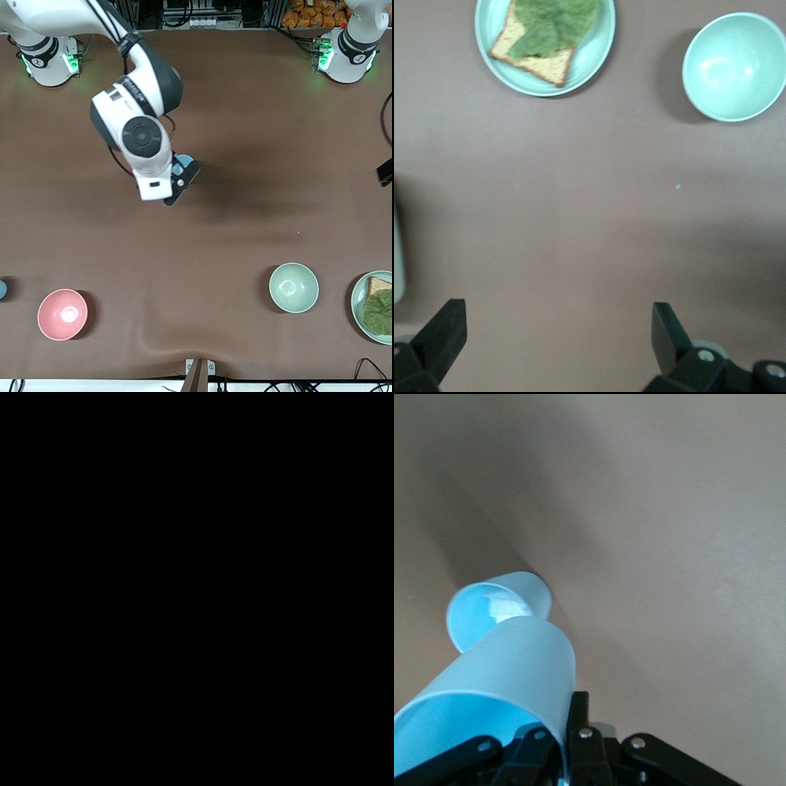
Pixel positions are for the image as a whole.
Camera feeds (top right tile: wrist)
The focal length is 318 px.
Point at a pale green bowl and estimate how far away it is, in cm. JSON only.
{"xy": [735, 66], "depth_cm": 45.0}
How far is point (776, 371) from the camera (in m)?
0.096
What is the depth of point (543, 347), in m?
0.565
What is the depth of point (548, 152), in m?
0.501
